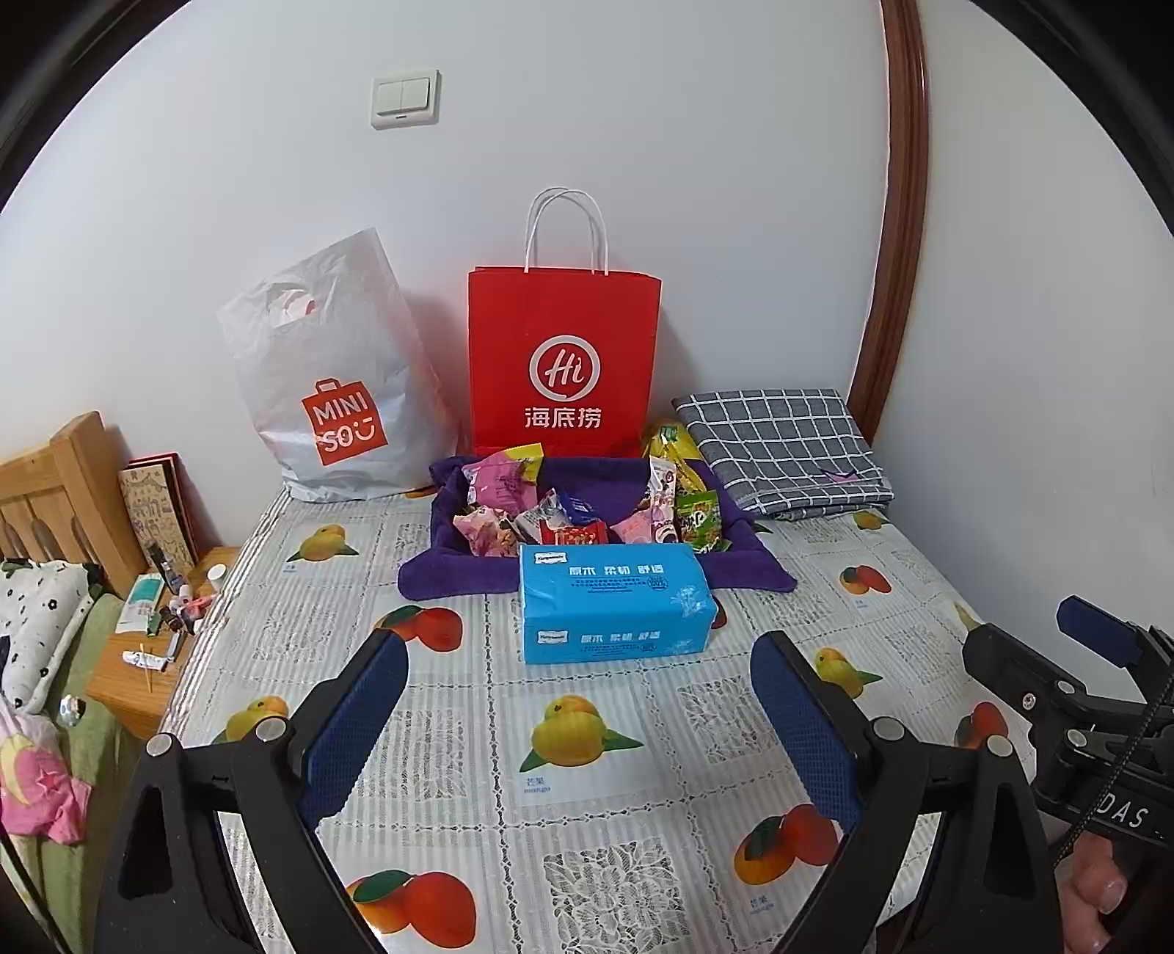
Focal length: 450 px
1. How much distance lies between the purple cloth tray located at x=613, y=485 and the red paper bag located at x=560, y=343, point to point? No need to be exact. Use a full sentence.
The estimated distance from the red paper bag located at x=560, y=343 to the purple cloth tray located at x=613, y=485 is 0.20 metres.
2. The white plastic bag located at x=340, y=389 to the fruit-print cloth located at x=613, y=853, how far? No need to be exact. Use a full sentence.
The straight-line distance between the white plastic bag located at x=340, y=389 and the fruit-print cloth located at x=613, y=853 is 0.50 metres.
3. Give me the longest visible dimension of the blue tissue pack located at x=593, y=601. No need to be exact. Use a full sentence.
The real-world length of the blue tissue pack located at x=593, y=601 comes to approximately 0.15 metres.
